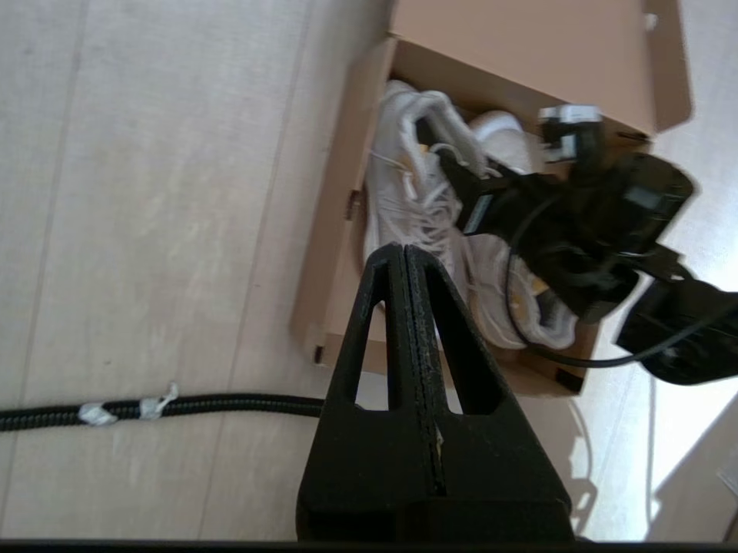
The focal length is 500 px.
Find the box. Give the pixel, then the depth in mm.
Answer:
[335,253], 472 mm

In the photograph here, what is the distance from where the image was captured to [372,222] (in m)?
0.561

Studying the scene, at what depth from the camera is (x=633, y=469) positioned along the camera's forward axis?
0.831 meters

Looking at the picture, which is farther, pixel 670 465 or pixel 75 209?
pixel 670 465

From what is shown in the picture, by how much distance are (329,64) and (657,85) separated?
380mm

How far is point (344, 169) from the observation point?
49.8 cm

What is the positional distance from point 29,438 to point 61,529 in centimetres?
11.0

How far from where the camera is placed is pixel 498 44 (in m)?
0.489

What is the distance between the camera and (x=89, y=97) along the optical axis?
0.474 m

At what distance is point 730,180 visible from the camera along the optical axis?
2.647 ft

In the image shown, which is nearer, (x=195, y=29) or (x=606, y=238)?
(x=606, y=238)

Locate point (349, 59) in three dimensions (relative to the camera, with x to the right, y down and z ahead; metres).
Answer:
(-0.023, -0.240, 0.558)

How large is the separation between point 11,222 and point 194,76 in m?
0.225

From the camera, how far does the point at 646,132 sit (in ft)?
1.854

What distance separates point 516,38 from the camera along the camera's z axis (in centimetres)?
49.8

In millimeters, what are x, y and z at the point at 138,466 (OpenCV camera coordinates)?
(-257, 212, 547)

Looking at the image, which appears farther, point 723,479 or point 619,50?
point 723,479

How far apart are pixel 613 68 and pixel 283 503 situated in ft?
2.087
